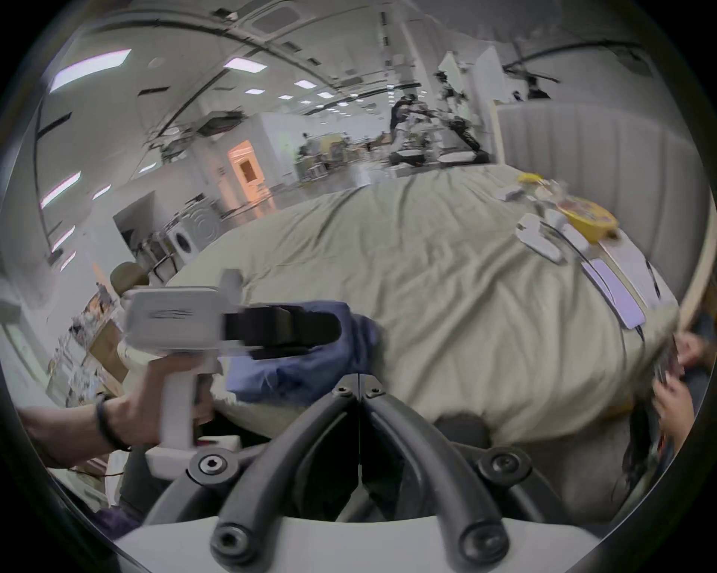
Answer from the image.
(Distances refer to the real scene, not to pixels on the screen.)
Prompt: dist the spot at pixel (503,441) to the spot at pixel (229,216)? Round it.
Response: Approximately 7.7 m

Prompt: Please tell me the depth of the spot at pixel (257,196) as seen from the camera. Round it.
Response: Approximately 6.4 m

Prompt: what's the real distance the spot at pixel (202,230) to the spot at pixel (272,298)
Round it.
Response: Approximately 2.7 m

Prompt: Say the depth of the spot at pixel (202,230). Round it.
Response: Approximately 2.3 m

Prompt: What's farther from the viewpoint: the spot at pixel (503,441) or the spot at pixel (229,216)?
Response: The spot at pixel (229,216)

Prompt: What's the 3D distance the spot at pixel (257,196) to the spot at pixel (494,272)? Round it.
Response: Approximately 7.8 m

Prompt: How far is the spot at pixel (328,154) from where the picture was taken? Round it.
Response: Approximately 5.5 m

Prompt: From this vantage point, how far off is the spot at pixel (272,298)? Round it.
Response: Approximately 0.4 m

